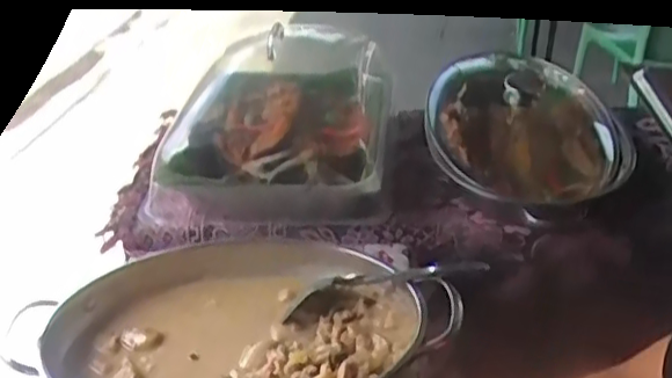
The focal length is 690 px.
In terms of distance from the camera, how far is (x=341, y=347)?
602 mm

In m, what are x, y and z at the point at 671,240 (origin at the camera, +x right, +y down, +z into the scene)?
(0.378, 0.058, 0.783)

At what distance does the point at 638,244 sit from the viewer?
776 mm

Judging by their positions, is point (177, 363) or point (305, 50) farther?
point (305, 50)

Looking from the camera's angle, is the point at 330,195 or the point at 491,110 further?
the point at 491,110

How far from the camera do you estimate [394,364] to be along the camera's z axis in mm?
591

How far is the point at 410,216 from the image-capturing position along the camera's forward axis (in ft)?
2.784

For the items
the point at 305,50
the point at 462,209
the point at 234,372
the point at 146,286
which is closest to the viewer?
the point at 234,372

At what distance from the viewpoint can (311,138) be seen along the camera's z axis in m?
0.863

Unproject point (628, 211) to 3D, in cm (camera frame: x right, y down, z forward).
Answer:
(32.2, 2.5, 76.4)

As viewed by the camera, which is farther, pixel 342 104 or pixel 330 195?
pixel 342 104

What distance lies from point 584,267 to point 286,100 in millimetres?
410

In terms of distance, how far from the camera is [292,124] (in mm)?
876

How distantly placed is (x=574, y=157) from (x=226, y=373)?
47.0cm

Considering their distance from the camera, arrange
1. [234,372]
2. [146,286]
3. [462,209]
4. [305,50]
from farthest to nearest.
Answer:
[305,50], [462,209], [146,286], [234,372]

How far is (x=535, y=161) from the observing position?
868mm

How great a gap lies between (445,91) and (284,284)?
0.361 m

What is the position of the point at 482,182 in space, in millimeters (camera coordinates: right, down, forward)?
(172, -7, 813)

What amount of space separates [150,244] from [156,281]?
0.091 metres

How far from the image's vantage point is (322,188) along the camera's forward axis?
0.749 meters

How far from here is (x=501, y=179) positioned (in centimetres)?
83.0

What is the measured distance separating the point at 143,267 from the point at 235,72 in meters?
0.312

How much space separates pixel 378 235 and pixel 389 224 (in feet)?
0.064
